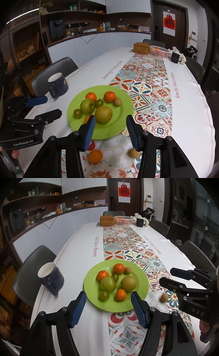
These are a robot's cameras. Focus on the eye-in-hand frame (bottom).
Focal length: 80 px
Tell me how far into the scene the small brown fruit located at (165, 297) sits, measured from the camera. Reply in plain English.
The distance from the camera to the small brown fruit located at (165, 297) is 214 mm.
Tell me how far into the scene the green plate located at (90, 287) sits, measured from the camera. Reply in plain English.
The distance from the camera to the green plate located at (90, 287) is 265 mm.
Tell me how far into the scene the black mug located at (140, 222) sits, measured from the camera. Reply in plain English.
The distance from the camera to the black mug located at (140, 222) is 778 mm.
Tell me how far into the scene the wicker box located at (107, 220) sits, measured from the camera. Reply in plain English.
The distance from the camera to the wicker box located at (107, 220) is 781 mm.
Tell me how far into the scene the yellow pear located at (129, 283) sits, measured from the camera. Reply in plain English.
The distance from the camera to the yellow pear located at (129, 283) is 234 mm.
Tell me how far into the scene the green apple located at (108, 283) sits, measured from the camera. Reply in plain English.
The distance from the camera to the green apple located at (108, 283) is 237 mm.
